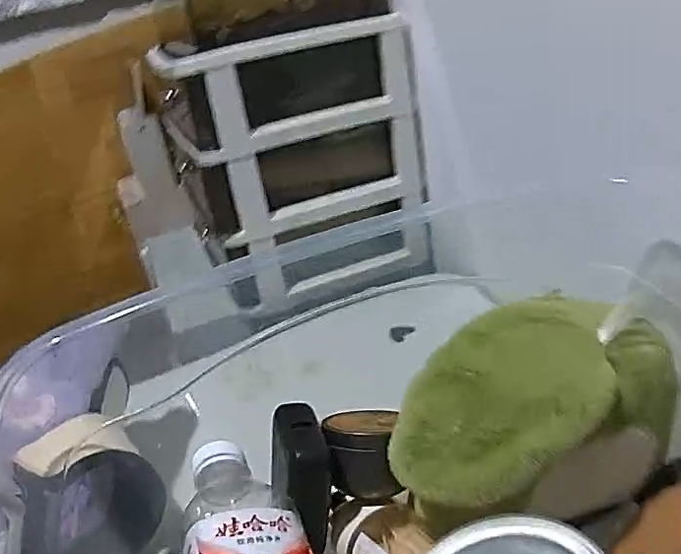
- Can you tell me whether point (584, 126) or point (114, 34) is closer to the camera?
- Point (584, 126), I think.
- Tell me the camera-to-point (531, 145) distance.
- 47.4 cm or so.
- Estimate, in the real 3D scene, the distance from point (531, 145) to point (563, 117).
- Roughly 5.2 cm in a straight line.
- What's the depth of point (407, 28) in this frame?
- About 59.1 cm from the camera.
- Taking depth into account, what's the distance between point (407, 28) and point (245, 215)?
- Roughly 25.5 cm in a straight line.
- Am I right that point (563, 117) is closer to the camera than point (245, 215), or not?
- yes
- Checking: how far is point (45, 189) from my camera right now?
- 102.5 cm or so.
